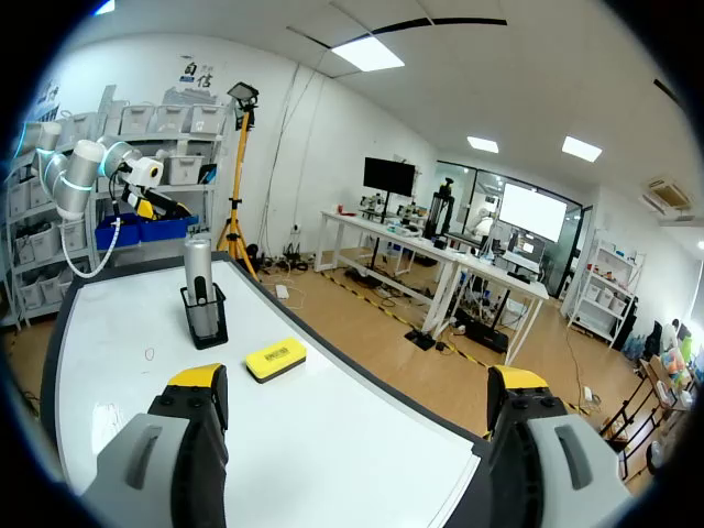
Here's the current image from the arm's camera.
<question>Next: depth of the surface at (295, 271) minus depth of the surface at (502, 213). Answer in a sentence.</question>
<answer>The surface at (295, 271) sits 0.95 m further back.</answer>
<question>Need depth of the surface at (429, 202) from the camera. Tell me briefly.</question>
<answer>Depth: 5.83 m.</answer>
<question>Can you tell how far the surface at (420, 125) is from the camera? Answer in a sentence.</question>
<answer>Its depth is about 3.89 m.</answer>
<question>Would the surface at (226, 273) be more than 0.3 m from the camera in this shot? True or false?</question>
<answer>true</answer>
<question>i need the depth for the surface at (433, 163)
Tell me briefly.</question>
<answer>Roughly 5.37 m from the viewpoint.</answer>
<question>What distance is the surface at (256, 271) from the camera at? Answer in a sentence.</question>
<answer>I'd estimate 2.48 m.</answer>
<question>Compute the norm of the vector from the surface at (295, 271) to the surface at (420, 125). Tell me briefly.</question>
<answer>Roughly 3.72 m in a straight line.</answer>
